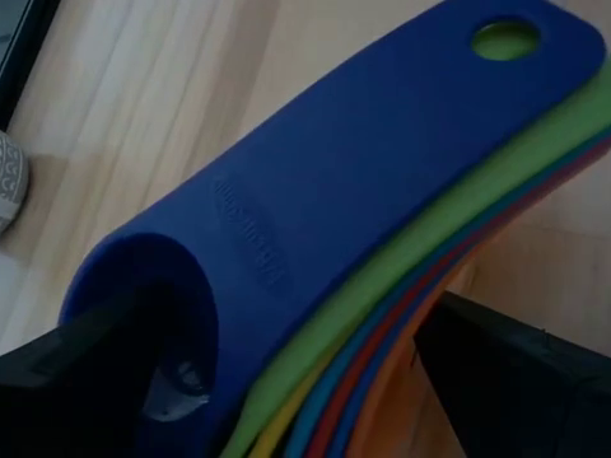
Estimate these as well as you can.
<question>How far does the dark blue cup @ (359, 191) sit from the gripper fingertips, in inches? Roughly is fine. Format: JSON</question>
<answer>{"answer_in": 2}</answer>
